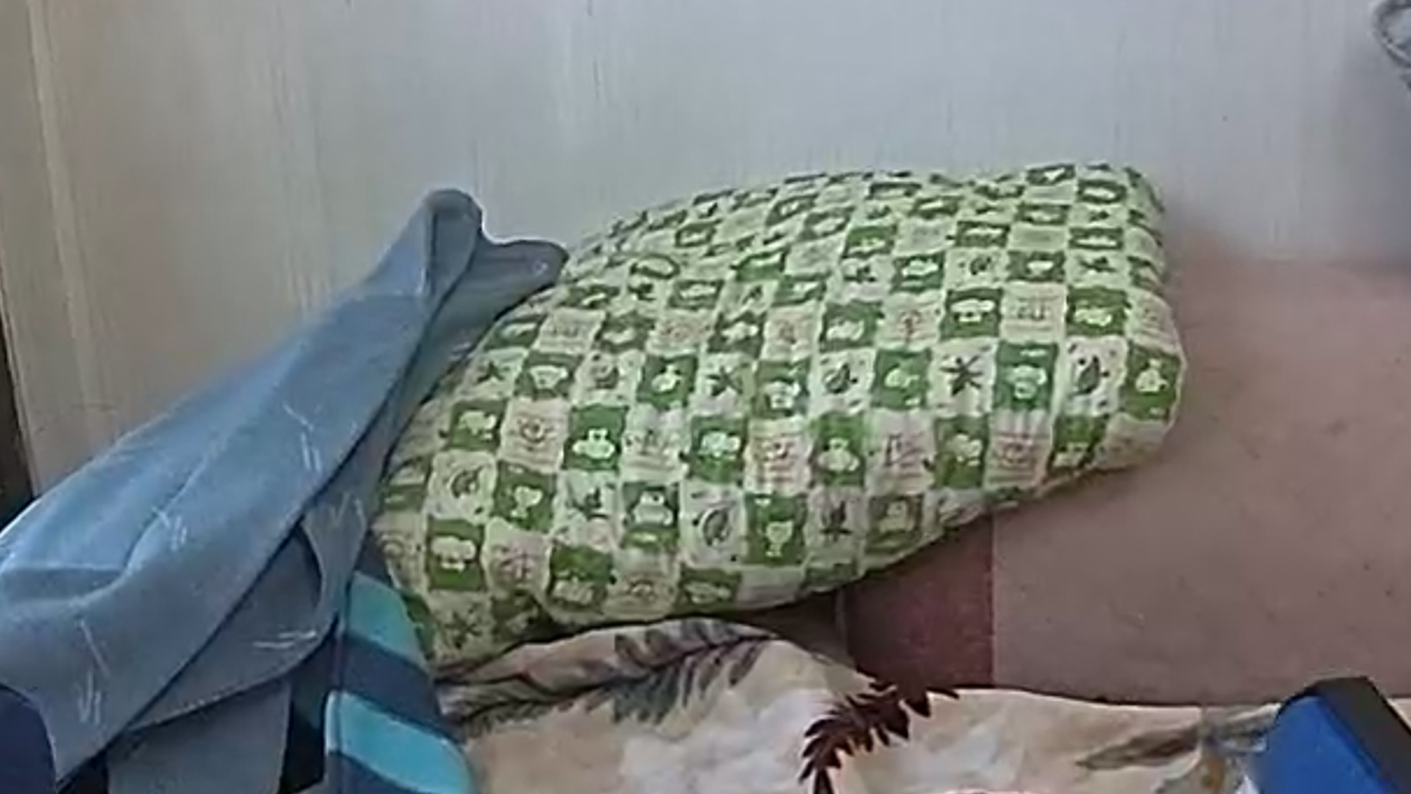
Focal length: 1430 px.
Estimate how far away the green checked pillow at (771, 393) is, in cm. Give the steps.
Actual span ≈ 49.1 cm
Edge pixels: (388, 468), (1170, 317)
Span in pixels = √((1170 - 388)² + (468 - 317)²) = 796 px
Depth = focal length × actual span / span in pixels = 1430 × 49.1 / 796 = 88.2 cm
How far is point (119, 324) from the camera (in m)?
1.421
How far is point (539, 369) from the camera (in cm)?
91.4
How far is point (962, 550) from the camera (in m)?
0.897
